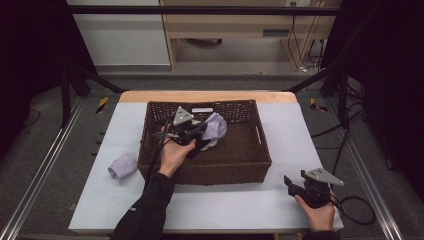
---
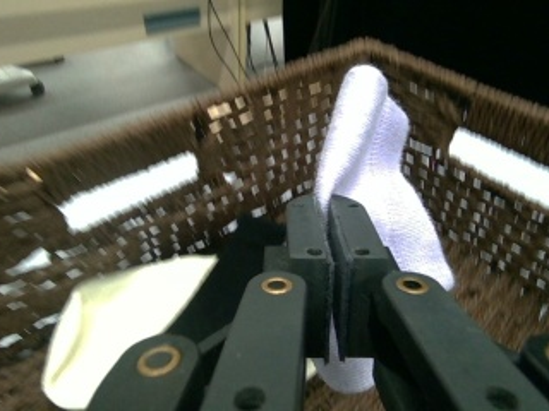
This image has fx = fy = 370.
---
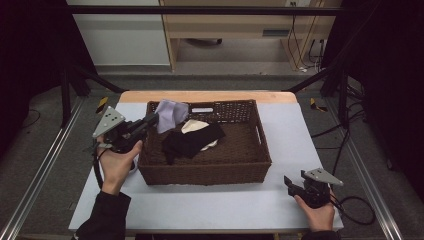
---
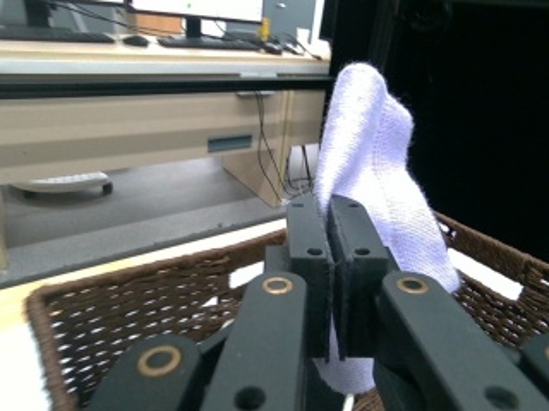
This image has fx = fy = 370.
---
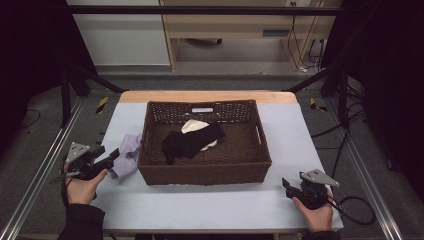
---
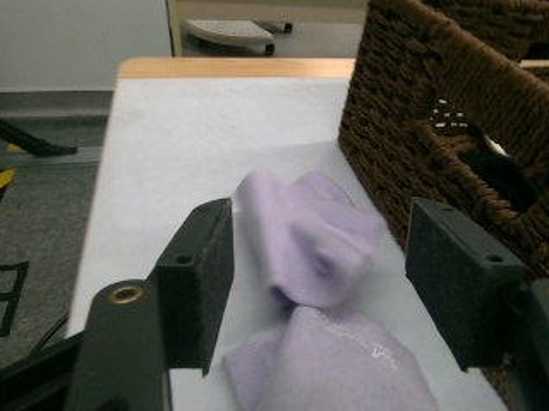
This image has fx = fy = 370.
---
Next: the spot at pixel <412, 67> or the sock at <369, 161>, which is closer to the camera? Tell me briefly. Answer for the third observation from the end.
Closer: the sock at <369, 161>
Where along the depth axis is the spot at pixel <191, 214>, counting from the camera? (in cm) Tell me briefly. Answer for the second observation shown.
Depth: 23.6 cm.
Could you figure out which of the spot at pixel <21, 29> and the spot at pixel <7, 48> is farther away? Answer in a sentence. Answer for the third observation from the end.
My answer is the spot at pixel <21, 29>.
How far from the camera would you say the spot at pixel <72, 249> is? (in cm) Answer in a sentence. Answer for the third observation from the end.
I'd estimate 144.8 cm.
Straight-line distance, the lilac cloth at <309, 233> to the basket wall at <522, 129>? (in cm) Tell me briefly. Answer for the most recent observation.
~11.2 cm
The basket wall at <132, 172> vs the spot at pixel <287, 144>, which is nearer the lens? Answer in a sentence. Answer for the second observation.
The closer one is the basket wall at <132, 172>.
